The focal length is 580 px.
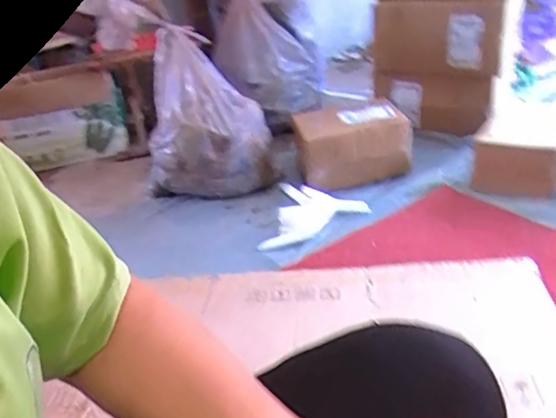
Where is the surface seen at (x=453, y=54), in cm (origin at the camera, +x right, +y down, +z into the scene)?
(52.0, -45.8, 173.3)

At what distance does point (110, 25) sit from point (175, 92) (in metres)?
0.211

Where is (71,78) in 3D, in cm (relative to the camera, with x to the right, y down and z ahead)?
(-66.5, -42.0, 188.1)

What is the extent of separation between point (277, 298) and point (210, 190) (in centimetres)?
43.7

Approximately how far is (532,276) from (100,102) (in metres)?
1.397

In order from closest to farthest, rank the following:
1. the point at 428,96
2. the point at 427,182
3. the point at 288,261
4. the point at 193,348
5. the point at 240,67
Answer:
the point at 193,348 → the point at 288,261 → the point at 427,182 → the point at 428,96 → the point at 240,67

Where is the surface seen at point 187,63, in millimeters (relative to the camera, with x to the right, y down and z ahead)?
(-217, -348, 1405)

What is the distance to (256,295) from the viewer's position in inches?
44.58

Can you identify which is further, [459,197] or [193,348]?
[459,197]

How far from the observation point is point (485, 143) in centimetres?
137.1

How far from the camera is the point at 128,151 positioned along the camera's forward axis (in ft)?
6.190

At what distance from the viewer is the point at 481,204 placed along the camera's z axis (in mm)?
1290

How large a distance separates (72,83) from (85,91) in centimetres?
4.8

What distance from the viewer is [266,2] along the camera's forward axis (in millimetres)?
1774

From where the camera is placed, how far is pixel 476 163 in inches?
56.89

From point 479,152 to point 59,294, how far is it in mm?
1255

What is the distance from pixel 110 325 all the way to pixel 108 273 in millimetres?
33

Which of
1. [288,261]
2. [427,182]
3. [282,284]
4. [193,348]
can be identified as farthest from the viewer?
[427,182]

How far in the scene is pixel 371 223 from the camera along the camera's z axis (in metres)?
1.388

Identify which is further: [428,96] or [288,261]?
[428,96]

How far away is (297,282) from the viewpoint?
3.746 ft

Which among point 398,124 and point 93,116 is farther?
point 93,116

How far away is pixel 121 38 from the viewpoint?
1.331 m
